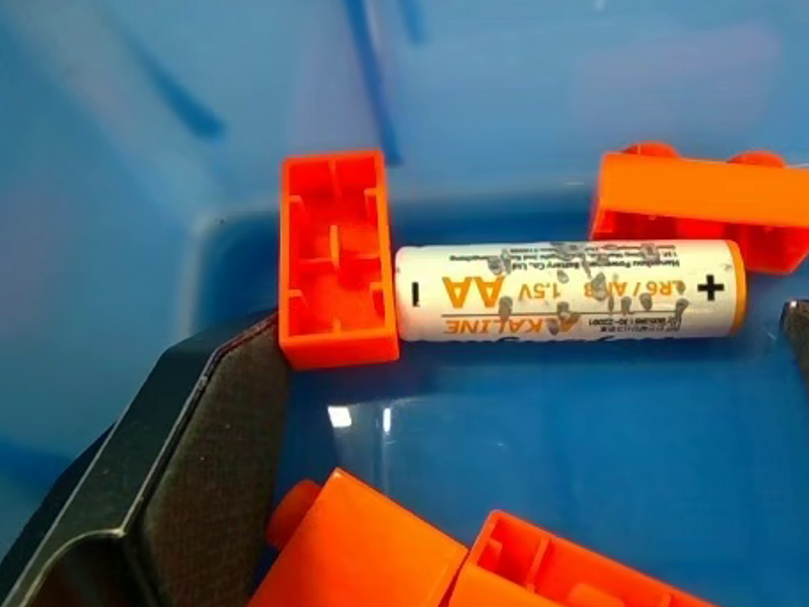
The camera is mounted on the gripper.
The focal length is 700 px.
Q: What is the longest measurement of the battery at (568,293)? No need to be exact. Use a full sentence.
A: Measured along its longest side, the battery at (568,293) is about 52 mm.
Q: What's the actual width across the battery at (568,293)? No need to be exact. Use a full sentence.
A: The real width of the battery at (568,293) is roughly 15 mm.
